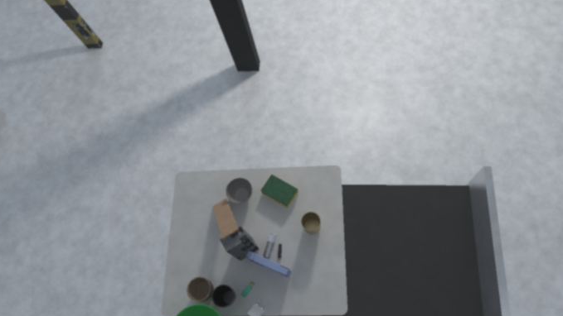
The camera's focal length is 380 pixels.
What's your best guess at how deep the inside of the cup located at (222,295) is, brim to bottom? roughly 2.5 in
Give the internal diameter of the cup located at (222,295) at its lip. roughly 2.2 in
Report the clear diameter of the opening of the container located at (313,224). roughly 2.1 in
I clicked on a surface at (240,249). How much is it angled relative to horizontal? roughly 90 deg
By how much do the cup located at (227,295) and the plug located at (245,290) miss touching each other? roughly 0.5 in
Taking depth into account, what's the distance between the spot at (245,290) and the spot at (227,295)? roughly 2.2 in
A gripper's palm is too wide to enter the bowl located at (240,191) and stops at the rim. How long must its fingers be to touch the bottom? roughly 1.5 in
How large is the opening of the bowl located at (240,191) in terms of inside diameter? roughly 3.1 in
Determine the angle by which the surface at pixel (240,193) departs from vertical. roughly 89 deg
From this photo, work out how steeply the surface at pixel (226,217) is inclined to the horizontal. roughly 45 deg
